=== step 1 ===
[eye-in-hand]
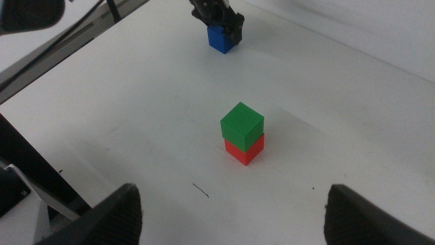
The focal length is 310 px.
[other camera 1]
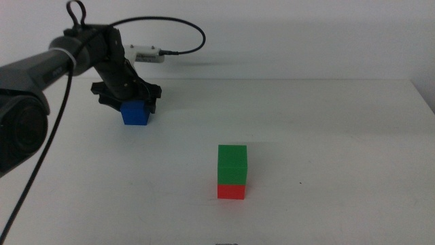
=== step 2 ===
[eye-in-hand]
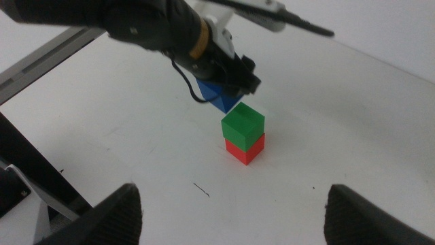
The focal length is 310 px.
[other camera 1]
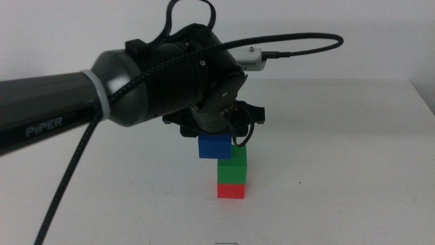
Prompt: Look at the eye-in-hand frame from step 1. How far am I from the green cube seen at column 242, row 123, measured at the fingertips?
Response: 359 mm in a straight line.

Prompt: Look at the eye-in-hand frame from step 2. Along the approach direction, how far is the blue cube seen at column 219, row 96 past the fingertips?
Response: 295 mm from the fingertips.

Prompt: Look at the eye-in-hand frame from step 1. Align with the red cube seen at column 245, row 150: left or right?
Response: Easy: right.

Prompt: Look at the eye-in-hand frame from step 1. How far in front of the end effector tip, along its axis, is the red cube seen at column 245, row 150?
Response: Looks like 353 mm.

